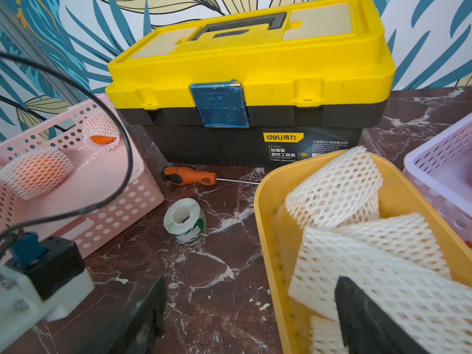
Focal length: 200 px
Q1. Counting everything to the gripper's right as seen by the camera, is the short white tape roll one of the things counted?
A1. no

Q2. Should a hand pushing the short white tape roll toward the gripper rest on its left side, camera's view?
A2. yes

